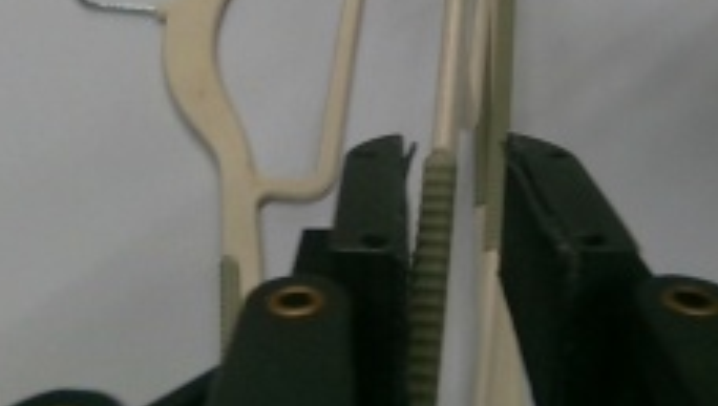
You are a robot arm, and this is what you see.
### From where this photo was taken, how far away is the spot at pixel x=643, y=42?
about 10 inches

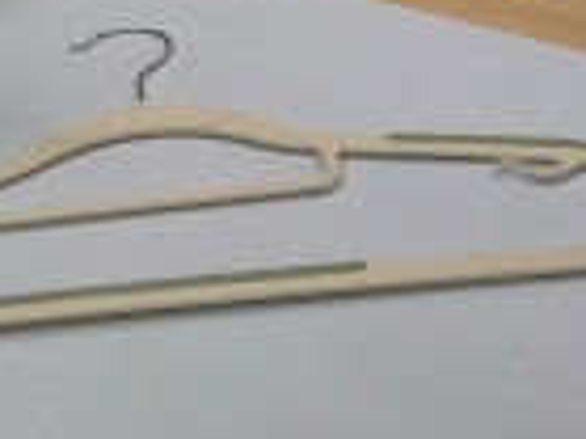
### From where this photo was taken, how far away is the spot at pixel x=31, y=187?
about 15 inches

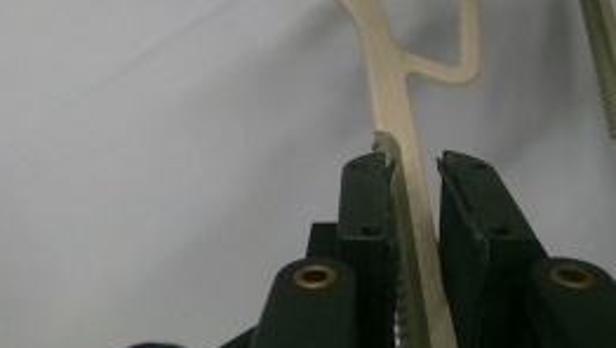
### From where this photo was taken, how far away is the spot at pixel x=212, y=224?
about 8 inches

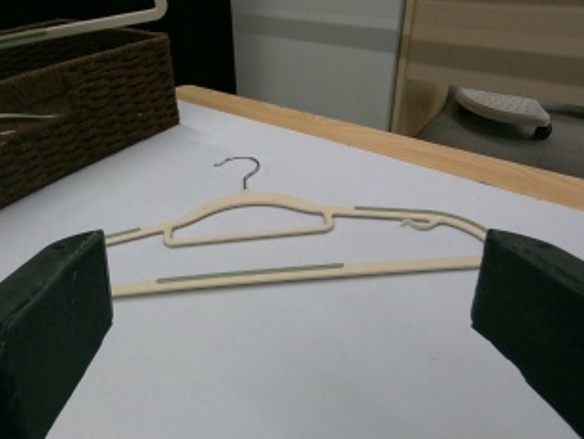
### From where this photo was taken, how far away is the spot at pixel x=118, y=413?
about 9 inches

